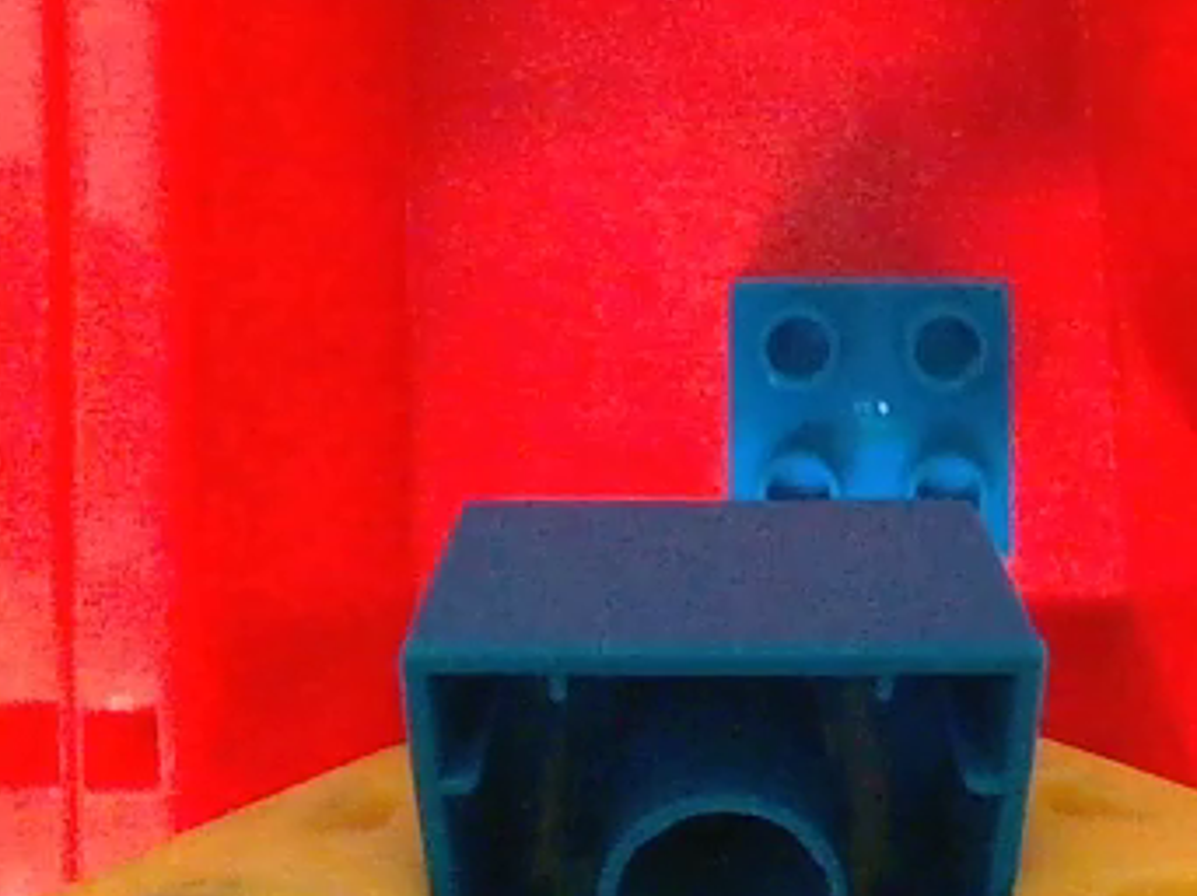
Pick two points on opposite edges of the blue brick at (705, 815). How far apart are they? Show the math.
Physical size ≈ 2.9 cm
Endpoints: (421, 815), (1020, 815)
Apparent size = 1020 − 421 = 599 px
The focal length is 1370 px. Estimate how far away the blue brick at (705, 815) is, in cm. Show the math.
Distance = focal length × physical size ÷ apparent size = 1370 × 2.9 ÷ 599 = 6.6 cm
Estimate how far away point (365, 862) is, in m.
0.07
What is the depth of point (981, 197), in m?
0.19
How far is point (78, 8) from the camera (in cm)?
12.0
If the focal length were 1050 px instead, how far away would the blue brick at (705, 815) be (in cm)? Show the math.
Distance = focal length × physical size ÷ apparent size = 1050 × 2.9 ÷ 599 = 5.1 cm
